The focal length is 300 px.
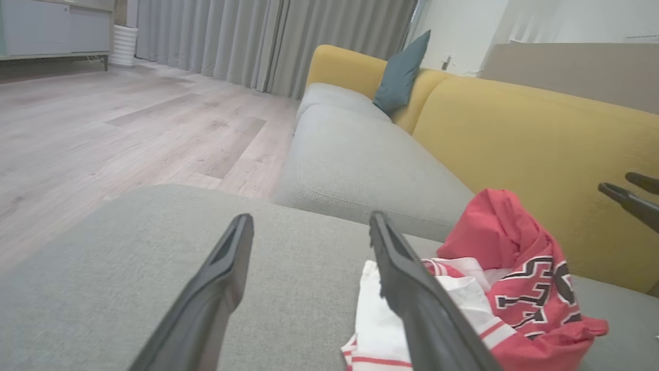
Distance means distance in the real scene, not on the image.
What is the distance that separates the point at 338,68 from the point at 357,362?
110.66 inches

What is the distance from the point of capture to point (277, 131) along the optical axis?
2.205 metres

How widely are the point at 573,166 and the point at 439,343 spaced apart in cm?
81.3

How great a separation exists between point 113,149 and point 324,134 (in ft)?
3.169

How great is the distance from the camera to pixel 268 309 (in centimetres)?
26.9

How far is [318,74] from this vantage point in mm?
2821

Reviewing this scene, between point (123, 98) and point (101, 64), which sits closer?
point (123, 98)

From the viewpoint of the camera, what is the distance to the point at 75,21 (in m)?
1.954

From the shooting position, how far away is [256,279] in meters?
0.298

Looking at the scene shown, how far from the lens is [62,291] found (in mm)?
233

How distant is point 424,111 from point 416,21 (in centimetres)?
219.6

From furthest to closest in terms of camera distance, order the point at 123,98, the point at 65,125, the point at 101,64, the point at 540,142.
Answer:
1. the point at 101,64
2. the point at 123,98
3. the point at 65,125
4. the point at 540,142

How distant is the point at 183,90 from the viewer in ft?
8.422

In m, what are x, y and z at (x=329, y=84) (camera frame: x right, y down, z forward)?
(-0.006, -0.871, 2.608)

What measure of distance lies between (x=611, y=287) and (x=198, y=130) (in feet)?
6.060

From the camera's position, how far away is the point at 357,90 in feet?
9.154

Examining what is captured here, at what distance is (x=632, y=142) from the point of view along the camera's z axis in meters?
0.600

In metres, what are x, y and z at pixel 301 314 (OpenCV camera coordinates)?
(-0.026, 0.121, 0.272)

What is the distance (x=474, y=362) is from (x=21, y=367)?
0.278 meters

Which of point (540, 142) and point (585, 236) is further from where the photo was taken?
point (540, 142)

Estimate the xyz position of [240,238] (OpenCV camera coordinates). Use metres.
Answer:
(-0.026, 0.015, 0.085)

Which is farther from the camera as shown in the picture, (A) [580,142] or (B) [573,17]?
(B) [573,17]

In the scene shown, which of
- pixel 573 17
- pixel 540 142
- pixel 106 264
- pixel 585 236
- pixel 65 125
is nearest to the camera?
pixel 106 264
